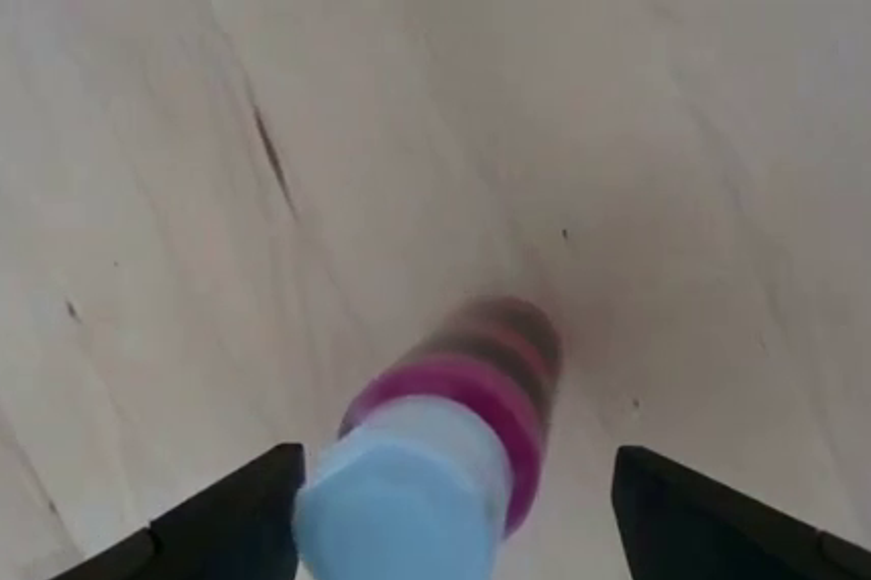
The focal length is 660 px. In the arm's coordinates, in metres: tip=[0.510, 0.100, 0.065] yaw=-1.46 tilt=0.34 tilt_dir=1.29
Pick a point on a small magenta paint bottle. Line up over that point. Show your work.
Small magenta paint bottle: pixel (414, 501)
Spot straight below the gripper: (467, 475)
Error right in the picture ≈ 0.000 m
Error up in the picture ≈ 0.008 m, ignoring height (the point only appears below the landing spot because of the viewpoint)
Picture right, in the arm's axes = (cos(yaw), sin(yaw)) = (cos(-1.46), sin(-1.46)) = (0.111, -0.994)
Picture up, in the arm's axes = (-sin(yaw), cos(yaw)) = (0.994, 0.111)
Move = error right × picture right + error up × picture up = 0.000 × (0.111, -0.994) + 0.008 × (0.994, 0.111) = (0.008, 0.001) m
New position = tip + move = (0.510, 0.100) + (0.008, 0.001) = (0.518, 0.101) m
Distance to move = √(0.008² + 0.001²) = 0.008 m
Lined up already (within 0.02 m)? 0.008 < 0.02, so yes
